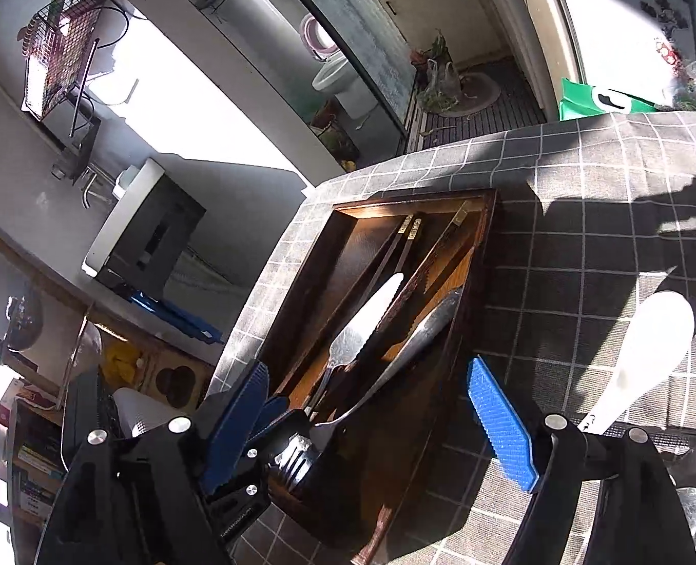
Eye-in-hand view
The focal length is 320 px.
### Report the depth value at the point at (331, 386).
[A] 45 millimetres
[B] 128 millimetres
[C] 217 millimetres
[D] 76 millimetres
[C]

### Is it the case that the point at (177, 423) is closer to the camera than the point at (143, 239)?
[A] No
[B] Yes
[B]

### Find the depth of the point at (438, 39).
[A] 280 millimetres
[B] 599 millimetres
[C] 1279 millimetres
[C]

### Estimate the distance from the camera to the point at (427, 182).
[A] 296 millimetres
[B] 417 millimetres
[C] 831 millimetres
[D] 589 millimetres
[A]

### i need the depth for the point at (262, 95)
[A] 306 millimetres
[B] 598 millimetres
[B]

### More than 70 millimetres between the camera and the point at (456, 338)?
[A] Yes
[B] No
[A]

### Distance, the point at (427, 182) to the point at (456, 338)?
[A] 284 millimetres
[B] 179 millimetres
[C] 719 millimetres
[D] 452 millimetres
[B]

